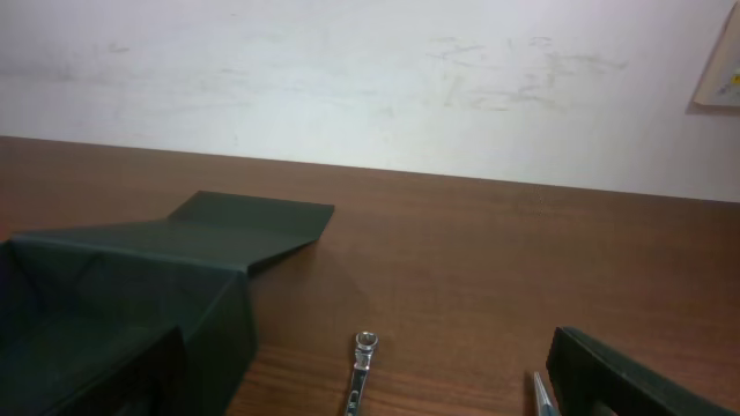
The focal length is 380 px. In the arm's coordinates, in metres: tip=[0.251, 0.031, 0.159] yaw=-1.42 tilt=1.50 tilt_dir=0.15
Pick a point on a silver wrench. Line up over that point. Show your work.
Silver wrench: pixel (362, 364)
Where the gripper would land: below the picture
Error right in the picture ≈ 0.000 m
Error up in the picture ≈ 0.134 m
Picture right, in the arm's axes = (cos(yaw), sin(yaw)) = (cos(-1.42), sin(-1.42)) = (0.150, -0.989)
Picture up, in the arm's axes = (-sin(yaw), cos(yaw)) = (0.989, 0.150)
Move = error right * picture right + error up * picture up = 0.000 * (0.150, -0.989) + 0.134 * (0.989, 0.150) = (0.133, 0.020) m
Target = tip + move = (0.251, 0.031) + (0.133, 0.020) = (0.384, 0.051) m
Distance to move = sqrt(0.133^2 + 0.020^2) = 0.134 m
Lined up before the move (within 0.02 m)? 0.134 >= 0.02, so no
